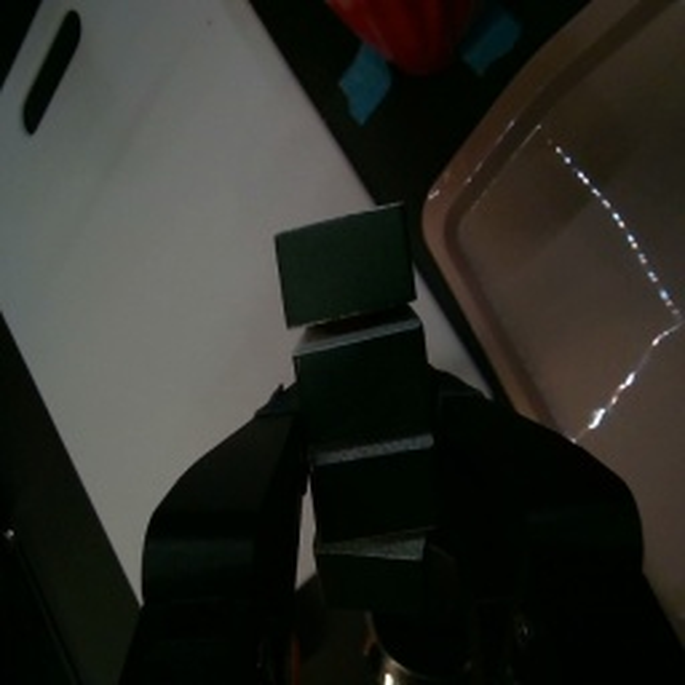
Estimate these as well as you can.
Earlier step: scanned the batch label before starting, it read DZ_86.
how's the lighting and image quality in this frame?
It's dim and underexposed, with a few bright glints and a slightly soft, grainy look.

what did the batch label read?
DZ_86

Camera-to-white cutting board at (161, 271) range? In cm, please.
around 29.6 centimeters

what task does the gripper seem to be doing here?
handling a row of dark blocks

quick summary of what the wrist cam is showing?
Black gripper fingers are around a line of dark, blocky pieces over a white board, with a shiny pinkish tray to the right and something red near the top edge.

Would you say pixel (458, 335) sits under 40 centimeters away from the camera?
yep

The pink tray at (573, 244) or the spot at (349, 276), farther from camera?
the pink tray

